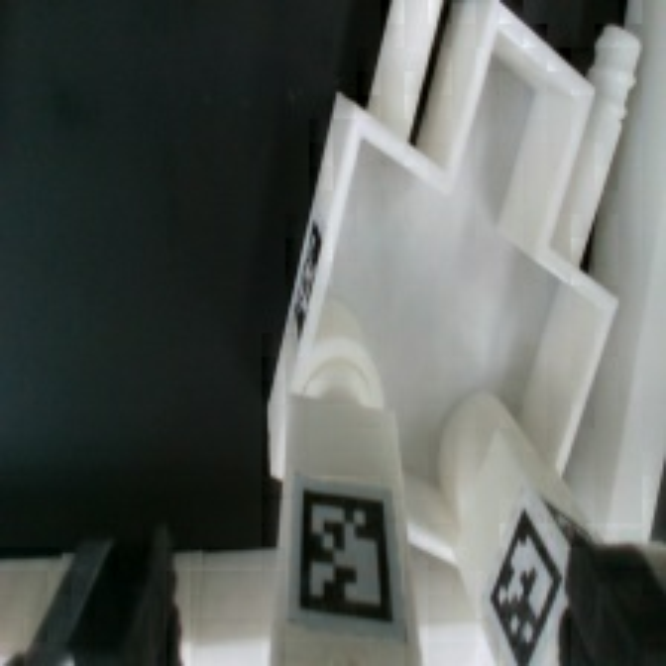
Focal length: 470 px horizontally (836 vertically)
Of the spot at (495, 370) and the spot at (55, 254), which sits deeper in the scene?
spot at (495, 370)
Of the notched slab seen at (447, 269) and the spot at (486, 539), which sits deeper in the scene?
notched slab seen at (447, 269)
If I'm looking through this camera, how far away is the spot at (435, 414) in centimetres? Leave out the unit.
17.7
